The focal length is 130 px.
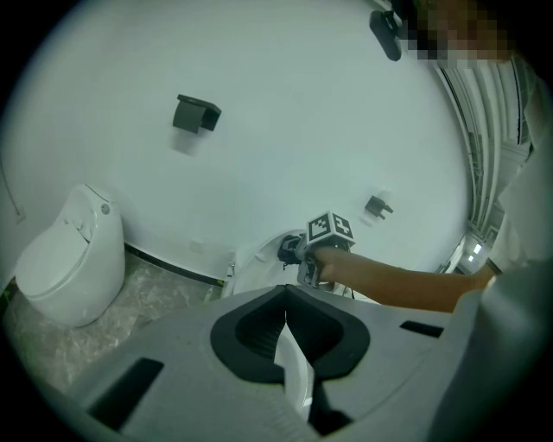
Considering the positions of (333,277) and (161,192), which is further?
(161,192)

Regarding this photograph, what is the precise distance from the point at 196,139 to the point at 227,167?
20.7cm

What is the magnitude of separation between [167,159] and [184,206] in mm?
266

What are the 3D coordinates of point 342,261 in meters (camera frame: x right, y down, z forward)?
(0.115, 0.076, 0.228)

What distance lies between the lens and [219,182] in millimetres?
601

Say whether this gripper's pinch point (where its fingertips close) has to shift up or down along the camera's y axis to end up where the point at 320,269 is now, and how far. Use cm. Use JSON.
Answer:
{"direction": "down", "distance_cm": 5.0}

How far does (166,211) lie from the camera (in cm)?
61.1

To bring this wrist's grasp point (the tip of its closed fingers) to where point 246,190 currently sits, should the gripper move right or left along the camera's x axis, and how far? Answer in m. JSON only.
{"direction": "left", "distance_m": 0.183}

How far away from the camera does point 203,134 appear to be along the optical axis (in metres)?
0.49

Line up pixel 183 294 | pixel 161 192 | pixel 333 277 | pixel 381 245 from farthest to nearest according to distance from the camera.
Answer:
pixel 381 245
pixel 183 294
pixel 161 192
pixel 333 277

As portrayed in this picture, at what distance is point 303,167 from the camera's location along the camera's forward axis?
63.0cm

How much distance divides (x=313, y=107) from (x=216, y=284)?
1.29m

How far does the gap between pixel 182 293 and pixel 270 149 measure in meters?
1.07

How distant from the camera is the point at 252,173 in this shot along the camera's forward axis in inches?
23.88

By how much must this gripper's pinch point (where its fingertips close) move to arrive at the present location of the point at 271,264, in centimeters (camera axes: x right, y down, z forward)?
(-4.0, 9.2, 31.4)

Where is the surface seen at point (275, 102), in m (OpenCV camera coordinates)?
(-0.028, -0.541, 0.471)

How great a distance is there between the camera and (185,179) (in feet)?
1.85

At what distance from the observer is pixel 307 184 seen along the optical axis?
2.202ft

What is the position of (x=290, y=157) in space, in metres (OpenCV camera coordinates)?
(0.046, -0.311, 0.599)

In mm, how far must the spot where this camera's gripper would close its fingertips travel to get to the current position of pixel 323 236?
155

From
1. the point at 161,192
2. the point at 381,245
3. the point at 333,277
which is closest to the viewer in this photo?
the point at 333,277

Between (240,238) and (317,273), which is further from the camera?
(240,238)

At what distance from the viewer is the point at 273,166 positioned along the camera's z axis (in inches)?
23.92

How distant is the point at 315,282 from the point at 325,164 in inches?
23.32

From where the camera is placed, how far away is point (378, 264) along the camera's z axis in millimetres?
197

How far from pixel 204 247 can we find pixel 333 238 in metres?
0.79
